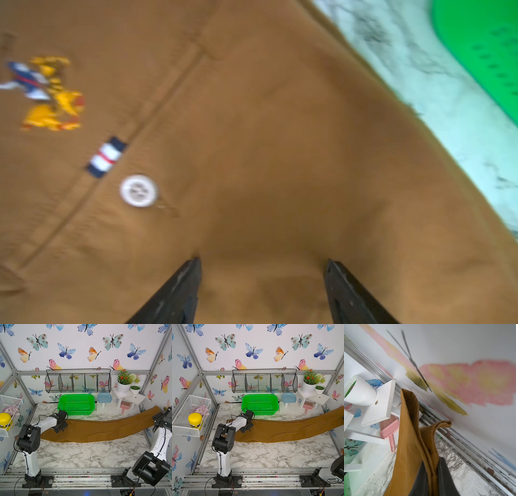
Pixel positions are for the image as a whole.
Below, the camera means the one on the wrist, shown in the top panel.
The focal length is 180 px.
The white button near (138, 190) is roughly 1.8 centimetres across.
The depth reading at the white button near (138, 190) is 8.7 centimetres.
